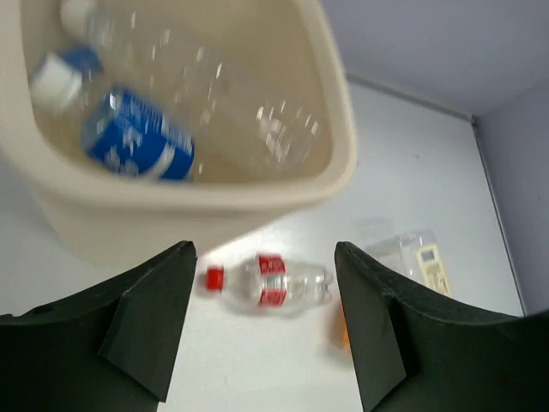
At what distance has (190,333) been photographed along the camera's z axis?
0.39 meters

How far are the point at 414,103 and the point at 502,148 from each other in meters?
0.28

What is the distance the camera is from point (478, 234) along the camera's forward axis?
28.50 inches

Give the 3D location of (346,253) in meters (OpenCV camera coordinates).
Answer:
(0.026, 0.016, 0.126)

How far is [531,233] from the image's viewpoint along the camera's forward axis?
76.6 centimetres

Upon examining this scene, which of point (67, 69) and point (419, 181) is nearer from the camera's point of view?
point (67, 69)

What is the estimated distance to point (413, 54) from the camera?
2.153ft

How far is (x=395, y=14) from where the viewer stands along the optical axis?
56.4 cm

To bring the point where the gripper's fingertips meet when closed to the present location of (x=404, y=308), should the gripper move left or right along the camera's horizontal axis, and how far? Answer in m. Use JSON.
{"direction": "right", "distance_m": 0.034}

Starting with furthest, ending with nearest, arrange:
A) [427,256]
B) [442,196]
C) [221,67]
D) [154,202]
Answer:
[442,196]
[427,256]
[221,67]
[154,202]

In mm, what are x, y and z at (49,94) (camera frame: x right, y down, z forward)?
(-140, -71, 204)

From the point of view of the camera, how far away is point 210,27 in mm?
294

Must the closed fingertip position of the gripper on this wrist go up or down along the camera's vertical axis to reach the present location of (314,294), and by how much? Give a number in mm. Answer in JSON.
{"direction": "down", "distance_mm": 89}

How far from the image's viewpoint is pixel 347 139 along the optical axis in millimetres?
231

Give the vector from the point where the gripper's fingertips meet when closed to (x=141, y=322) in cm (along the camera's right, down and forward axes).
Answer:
(-3.2, 1.5, -5.7)

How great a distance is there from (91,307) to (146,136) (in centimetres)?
19.1

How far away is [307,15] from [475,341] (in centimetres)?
26.7

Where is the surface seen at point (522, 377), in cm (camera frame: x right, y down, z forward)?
(3.1, 2.1, 4.2)

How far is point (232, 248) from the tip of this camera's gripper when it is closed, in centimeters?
30.6

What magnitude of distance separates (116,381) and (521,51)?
87.4 cm

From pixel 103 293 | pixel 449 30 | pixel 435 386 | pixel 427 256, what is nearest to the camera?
pixel 435 386

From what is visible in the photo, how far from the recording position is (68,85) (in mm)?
213

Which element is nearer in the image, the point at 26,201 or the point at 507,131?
the point at 26,201

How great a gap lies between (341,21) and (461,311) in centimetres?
61.0

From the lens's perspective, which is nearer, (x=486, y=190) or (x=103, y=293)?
(x=103, y=293)

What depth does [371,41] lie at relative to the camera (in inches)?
24.27

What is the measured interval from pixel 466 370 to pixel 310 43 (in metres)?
0.25
